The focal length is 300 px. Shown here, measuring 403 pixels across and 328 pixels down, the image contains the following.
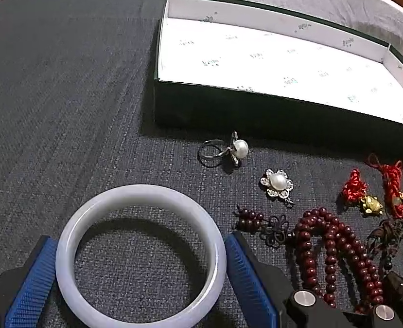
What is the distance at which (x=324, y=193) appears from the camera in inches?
7.18

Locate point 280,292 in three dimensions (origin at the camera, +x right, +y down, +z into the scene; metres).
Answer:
(0.025, 0.038, 0.083)

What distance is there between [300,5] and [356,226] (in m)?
0.503

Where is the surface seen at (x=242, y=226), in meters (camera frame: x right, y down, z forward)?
(0.022, 0.032, 0.153)

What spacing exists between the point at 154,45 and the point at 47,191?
0.654 ft

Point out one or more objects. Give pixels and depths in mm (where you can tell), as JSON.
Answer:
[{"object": "white bangle", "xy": [140, 262]}, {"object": "green box", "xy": [284, 121], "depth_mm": 193}]

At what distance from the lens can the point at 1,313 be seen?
5.9 cm

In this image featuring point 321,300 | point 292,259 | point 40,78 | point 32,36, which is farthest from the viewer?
point 32,36

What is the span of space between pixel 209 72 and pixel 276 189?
0.127 m

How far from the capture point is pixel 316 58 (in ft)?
1.054

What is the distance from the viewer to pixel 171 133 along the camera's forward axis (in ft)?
0.638

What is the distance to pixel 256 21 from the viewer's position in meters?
0.340

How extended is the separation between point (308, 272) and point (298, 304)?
6.2 cm

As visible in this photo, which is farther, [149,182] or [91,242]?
[149,182]

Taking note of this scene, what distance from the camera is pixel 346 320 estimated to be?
0.244 feet

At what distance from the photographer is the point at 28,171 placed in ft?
0.500

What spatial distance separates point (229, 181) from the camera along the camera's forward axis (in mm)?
175

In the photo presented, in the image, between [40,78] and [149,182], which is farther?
[40,78]
